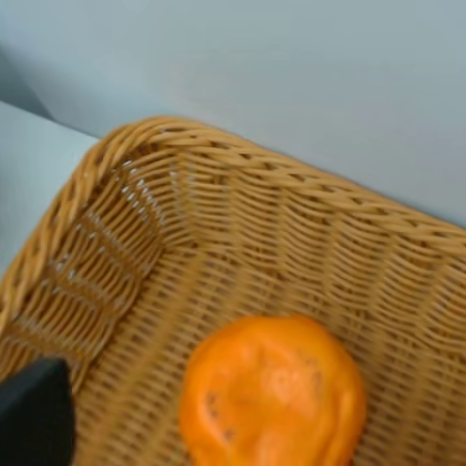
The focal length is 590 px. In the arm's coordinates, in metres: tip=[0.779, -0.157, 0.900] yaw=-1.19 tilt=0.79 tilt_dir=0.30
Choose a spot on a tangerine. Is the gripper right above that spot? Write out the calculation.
Tangerine: at (271, 392)
Going straight down, the gripper lands at: (282, 427)
Gap right in the picture: about -0.004 m
Gap up in the picture: about 0.012 m
Picture right, in the arm's axes = (cos(yaw), sin(yaw)) = (cos(-1.19), sin(-1.19)) = (0.372, -0.928)
Picture up, in the arm's axes = (-sin(yaw), cos(yaw)) = (0.928, 0.372)
Move = gap right * picture right + gap up * picture up = -0.004 * (0.372, -0.928) + 0.012 * (0.928, 0.372) = (0.010, 0.008) m
New position = tip + move = (0.779, -0.157) + (0.010, 0.008) = (0.789, -0.149) m
Length of the move = sqrt(0.010^2 + 0.008^2) = 0.013 m
Lined up (within 0.02 m)? 0.013 < 0.02, so yes
